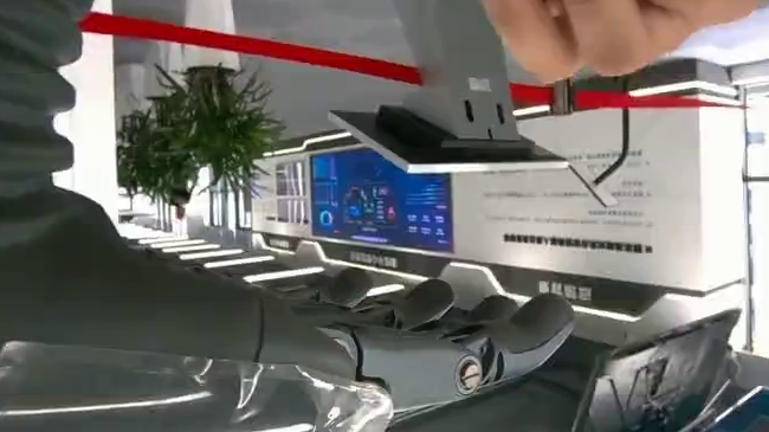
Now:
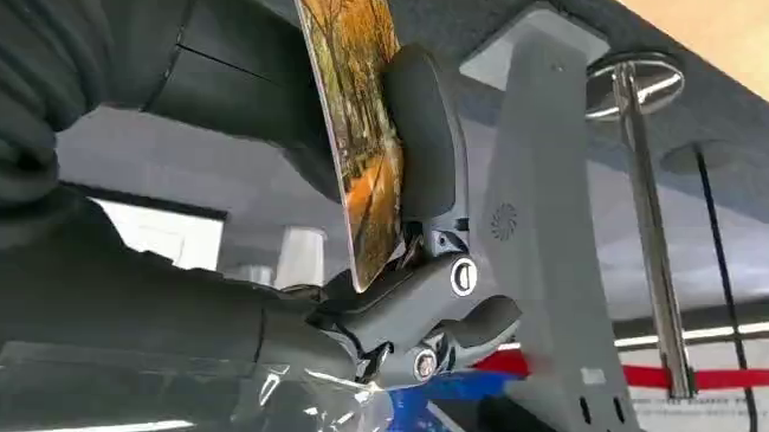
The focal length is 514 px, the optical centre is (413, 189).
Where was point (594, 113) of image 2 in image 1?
out of view
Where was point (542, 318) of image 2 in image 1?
[434, 31]
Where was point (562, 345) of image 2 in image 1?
[452, 55]
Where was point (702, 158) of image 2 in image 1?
out of view
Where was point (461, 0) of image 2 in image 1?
out of view
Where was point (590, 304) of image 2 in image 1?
[483, 21]
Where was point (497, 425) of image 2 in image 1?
[391, 129]
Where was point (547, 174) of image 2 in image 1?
out of view
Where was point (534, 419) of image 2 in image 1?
[424, 122]
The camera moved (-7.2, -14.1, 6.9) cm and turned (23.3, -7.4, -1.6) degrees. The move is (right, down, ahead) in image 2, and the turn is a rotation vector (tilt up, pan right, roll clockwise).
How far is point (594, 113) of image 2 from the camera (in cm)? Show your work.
Same point in image 1: out of view, so can't triangulate
Depth ≈ 170.0 cm
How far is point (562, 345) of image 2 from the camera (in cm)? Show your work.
Same point in image 1: (452, 55)
Lens distortion: small
Corrected for the turn = (452, 55) rotated by (-23.3, 7.4, 1.6) degrees = (520, 269)
Shift in y = 269 − 345 = -76 px
Pixels from centre = 269 − 189 = 80 px
Depth = (focal length × move down − pixels from centre × move ahead) / shift = (514 × (-14.1) − 80 × 6.9) / (-76) = (-7247.4 − 552) / (-76) = -7799.4 / (-76) = 102.6 cm
